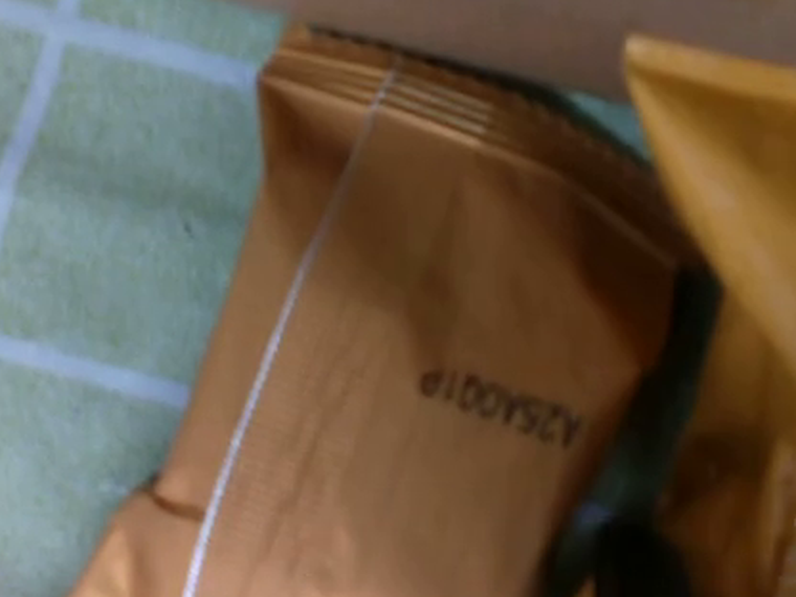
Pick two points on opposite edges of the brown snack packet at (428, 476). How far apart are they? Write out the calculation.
Actual size ~ 4.0 cm
Endpoints: (198, 386), (558, 528)
Size in the image = sqrt((558 - 198)**2 + (528 - 386)**2) = 387 px
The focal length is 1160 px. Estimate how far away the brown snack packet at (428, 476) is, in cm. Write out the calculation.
Depth = focal length * actual size / size in the image = 1160 * 4.0 / 387 = 12.0 cm
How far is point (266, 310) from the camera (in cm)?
12.3
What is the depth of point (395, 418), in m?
0.120
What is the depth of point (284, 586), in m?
0.119
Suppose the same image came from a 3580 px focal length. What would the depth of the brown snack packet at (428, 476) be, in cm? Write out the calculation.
Depth = focal length * actual size / size in the image = 3580 * 4.0 / 387 = 37.0 cm
